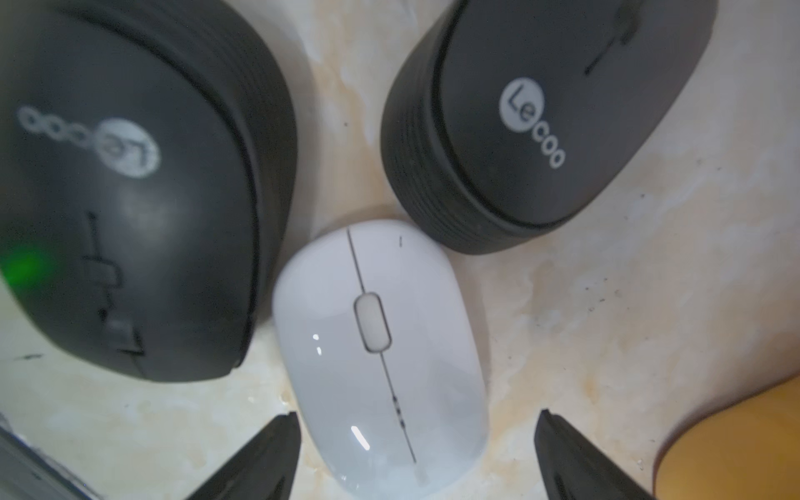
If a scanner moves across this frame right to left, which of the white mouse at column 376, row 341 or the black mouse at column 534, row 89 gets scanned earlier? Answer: the black mouse
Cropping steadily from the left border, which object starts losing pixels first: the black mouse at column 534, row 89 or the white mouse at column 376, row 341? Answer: the white mouse
